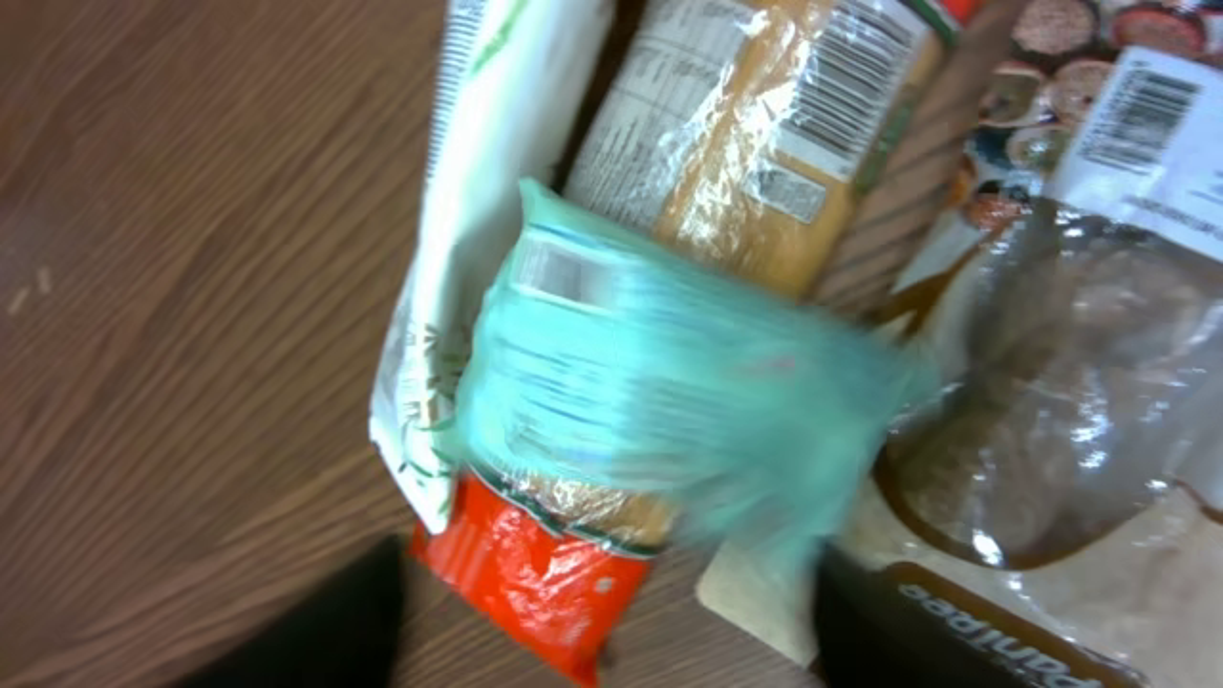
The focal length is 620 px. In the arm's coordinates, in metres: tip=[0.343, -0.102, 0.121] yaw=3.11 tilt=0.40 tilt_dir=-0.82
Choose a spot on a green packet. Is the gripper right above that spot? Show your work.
Green packet: pixel (656, 383)
Where the gripper would land: (688, 429)
Error right in the picture ≈ -0.008 m
Error up in the picture ≈ 0.014 m
Picture right, in the arm's axes = (cos(yaw), sin(yaw)) = (cos(3.11), sin(3.11)) = (-1.000, 0.032)
Picture up, in the arm's axes = (-sin(yaw), cos(yaw)) = (-0.032, -1.000)
Move = error right × picture right + error up × picture up = -0.008 × (-1.000, 0.032) + 0.014 × (-0.032, -1.000) = (0.008, -0.014) m
Target = tip + move = (0.343, -0.102) + (0.008, -0.014) = (0.351, -0.116) m
Length of the move = √(0.008² + (-0.014)²) = 0.016 m
Lined up (within 0.02 m)? 0.016 < 0.02, so yes
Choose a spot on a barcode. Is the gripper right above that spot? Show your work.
Barcode: pixel (1153, 102)
Where the gripper would land: (688, 429)
Error right in the picture ≈ 0.109 m
Error up in the picture ≈ 0.085 m
Picture right, in the arm's axes = (cos(yaw), sin(yaw)) = (cos(3.11), sin(3.11)) = (-1.000, 0.032)
Picture up, in the arm's axes = (-sin(yaw), cos(yaw)) = (-0.032, -1.000)
Move = error right × picture right + error up × picture up = 0.109 × (-1.000, 0.032) + 0.085 × (-0.032, -1.000) = (-0.112, -0.082) m
Target = tip + move = (0.343, -0.102) + (-0.112, -0.082) = (0.231, -0.184) m
Length of the move = √((-0.112)² + (-0.082)²) = 0.139 m
Lined up (within 0.02 m)? 0.139 ≥ 0.02, so no
